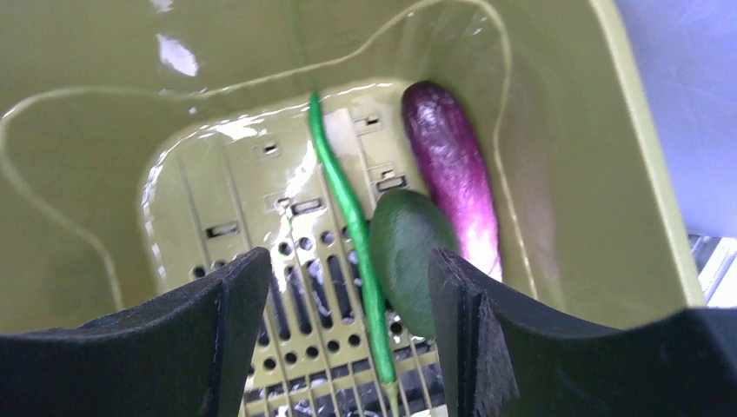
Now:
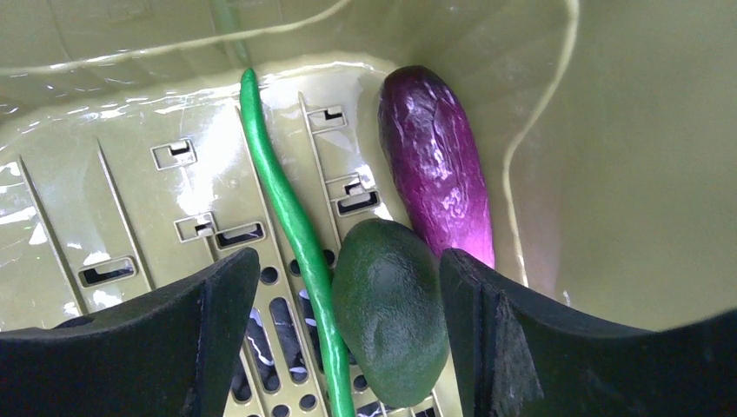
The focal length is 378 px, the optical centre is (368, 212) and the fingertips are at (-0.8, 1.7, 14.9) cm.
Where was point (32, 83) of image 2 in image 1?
[187, 107]
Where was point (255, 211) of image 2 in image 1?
[318, 190]
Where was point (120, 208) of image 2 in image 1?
[231, 188]
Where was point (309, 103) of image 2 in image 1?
[355, 114]
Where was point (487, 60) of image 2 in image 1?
[468, 69]
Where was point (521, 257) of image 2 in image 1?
[515, 217]
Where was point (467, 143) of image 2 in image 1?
[463, 130]
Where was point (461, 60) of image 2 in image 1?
[454, 72]
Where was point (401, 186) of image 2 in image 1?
[421, 167]
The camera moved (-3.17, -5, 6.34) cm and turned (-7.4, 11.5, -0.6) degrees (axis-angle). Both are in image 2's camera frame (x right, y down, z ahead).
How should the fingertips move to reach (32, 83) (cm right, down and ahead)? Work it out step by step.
Match in image 1: (187, 107)
Lens distortion: small
Corrected for the turn = (187, 107) rotated by (7.4, -11.5, 0.6) degrees = (71, 31)
Disparity in y = 31 - 83 = -52 px
Pixels from centre = 31 - 212 = -181 px
Depth = (focal length * move down - pixels from centre * move ahead) / disparity = (378 * (-5) - (-181) * 6.34) / (-52) = (-1890 - (-1147.54)) / (-52) = -742.46 / (-52) = 14.3 cm
Right of the camera: about -12.9 cm
Down from the camera: about -4.9 cm
Offset = (right, down, depth) - fingertips = (-12.9, -4.9, 14.3) - (-0.8, 1.7, 14.9) = (-12.1, -6.6, -0.6) cm
Between the fingers? no
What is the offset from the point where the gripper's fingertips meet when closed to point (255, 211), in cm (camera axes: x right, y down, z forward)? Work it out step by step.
Match in image 1: (318, 190)
Lens distortion: small
Corrected for the turn = (318, 190) rotated by (7.4, -11.5, 0.6) degrees = (236, 137)
Disparity in y = 137 - 211 = -74 px
Pixels from centre = 137 - 212 = -75 px
Depth = (focal length * move down - pixels from centre * move ahead) / disparity = (378 * (-5) - (-75) * 6.34) / (-74) = (-1890 - (-475.5)) / (-74) = -1414.5 / (-74) = 19.1 cm
Right of the camera = (x - centre x) * depth / focal length = (255 - 368) * 19.1 / 378 = -5.7 cm
Down from the camera = (y - centre y) * depth / focal length = (211 - 212) * 19.1 / 378 = -0.1 cm
Offset = (right, down, depth) - fingertips = (-5.7, -0.1, 19.1) - (-0.8, 1.7, 14.9) = (-4.9, -1.8, 4.2) cm
Between the fingers? no
